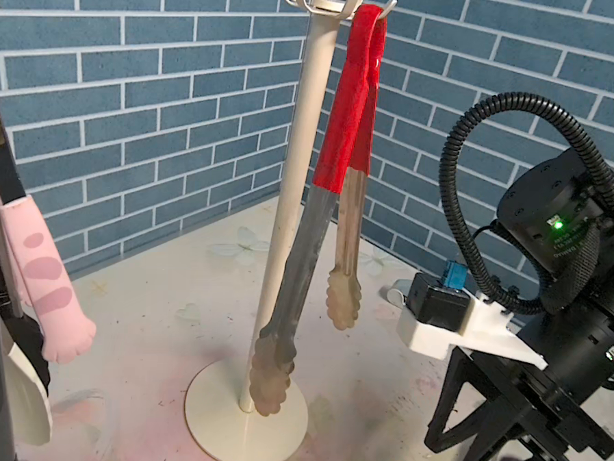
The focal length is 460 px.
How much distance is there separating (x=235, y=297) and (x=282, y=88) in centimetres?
41.9

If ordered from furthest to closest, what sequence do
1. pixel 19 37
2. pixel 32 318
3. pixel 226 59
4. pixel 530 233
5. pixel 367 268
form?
pixel 367 268, pixel 226 59, pixel 19 37, pixel 530 233, pixel 32 318

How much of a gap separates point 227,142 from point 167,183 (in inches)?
5.48

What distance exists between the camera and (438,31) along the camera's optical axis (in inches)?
30.53

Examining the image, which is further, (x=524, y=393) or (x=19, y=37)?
(x=19, y=37)

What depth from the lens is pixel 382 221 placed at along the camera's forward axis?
0.950m

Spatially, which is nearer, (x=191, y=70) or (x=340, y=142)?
(x=340, y=142)

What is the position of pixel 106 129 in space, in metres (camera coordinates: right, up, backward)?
(-0.284, 0.133, -0.613)

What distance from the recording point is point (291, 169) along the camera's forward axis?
35.1 cm

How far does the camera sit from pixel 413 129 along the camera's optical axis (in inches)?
33.59

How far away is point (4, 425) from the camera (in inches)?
6.68

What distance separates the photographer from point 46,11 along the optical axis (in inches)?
19.08

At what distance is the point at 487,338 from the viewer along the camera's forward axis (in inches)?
12.71

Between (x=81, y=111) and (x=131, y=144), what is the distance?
0.097 metres

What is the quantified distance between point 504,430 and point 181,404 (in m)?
0.334

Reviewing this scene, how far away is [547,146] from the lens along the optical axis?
73.8 cm

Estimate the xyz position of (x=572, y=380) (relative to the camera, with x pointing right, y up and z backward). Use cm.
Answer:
(17.1, -9.0, -32.3)

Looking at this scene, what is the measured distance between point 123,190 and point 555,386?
0.596 m

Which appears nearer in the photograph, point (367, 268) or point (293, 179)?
point (293, 179)

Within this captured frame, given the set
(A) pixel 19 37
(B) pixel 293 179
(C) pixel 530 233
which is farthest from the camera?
(A) pixel 19 37

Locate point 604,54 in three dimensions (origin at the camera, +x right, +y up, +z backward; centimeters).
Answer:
(40.2, 22.8, -66.1)

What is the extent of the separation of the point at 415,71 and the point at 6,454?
0.792m

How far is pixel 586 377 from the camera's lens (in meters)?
0.322
